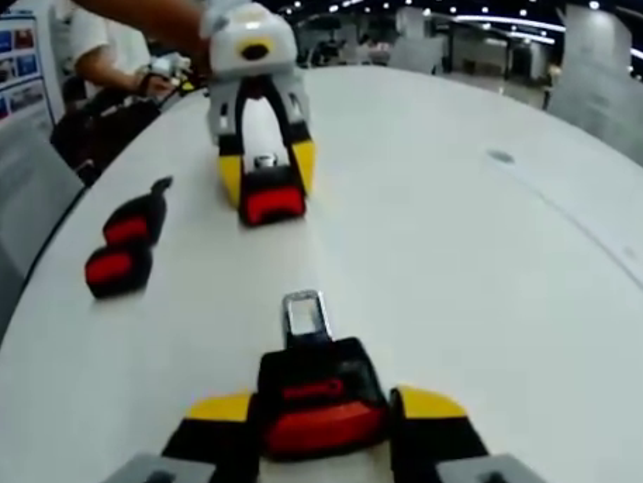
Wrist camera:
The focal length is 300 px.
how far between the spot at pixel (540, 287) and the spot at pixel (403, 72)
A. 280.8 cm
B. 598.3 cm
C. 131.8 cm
C

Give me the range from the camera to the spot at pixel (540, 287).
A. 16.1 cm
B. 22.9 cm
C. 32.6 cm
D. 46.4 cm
A

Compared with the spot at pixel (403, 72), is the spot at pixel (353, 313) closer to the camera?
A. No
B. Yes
B

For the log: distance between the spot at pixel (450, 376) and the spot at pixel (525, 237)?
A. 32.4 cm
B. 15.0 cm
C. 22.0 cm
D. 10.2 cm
B

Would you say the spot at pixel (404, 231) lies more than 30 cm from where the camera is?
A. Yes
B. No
B

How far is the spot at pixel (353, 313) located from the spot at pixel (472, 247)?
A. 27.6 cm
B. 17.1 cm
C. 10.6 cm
C

